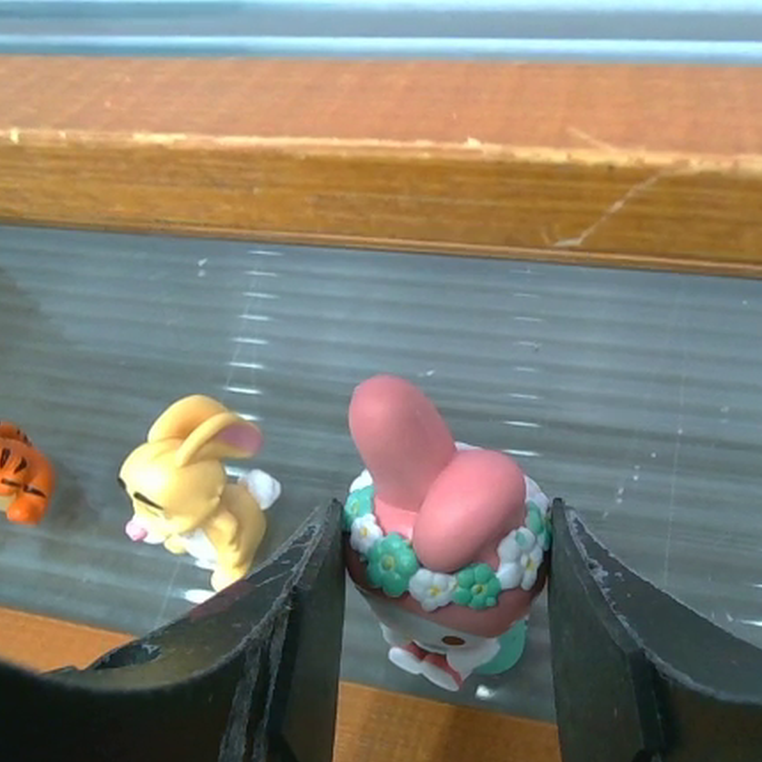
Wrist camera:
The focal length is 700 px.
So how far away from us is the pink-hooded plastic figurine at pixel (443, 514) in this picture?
118 millimeters.
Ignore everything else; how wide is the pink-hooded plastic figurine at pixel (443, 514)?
38 millimeters.
